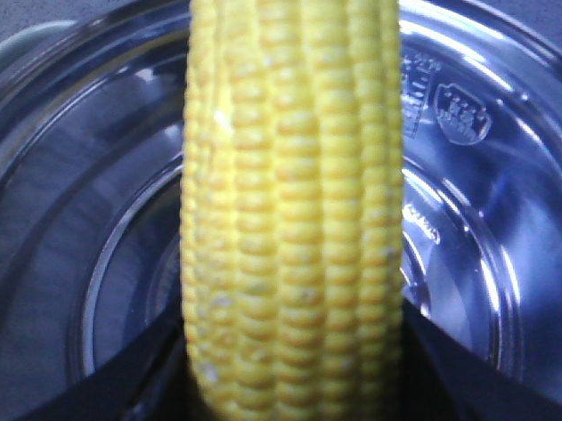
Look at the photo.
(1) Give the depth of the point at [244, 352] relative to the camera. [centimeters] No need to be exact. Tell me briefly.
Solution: Roughly 7 centimeters.
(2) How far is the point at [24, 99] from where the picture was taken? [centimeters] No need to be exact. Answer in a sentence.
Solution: The camera is 17 centimeters from the point at [24, 99].
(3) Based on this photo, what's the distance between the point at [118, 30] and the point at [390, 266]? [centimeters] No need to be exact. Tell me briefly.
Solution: About 16 centimeters apart.
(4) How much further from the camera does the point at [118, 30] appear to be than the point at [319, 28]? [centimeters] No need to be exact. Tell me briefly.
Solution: About 11 centimeters further away.
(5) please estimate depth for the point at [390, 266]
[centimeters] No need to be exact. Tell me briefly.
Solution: 8 centimeters.
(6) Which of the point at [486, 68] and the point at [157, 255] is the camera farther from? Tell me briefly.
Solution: Probably the point at [157, 255].
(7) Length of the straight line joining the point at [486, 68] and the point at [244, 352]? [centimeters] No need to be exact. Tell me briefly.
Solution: Approximately 15 centimeters.
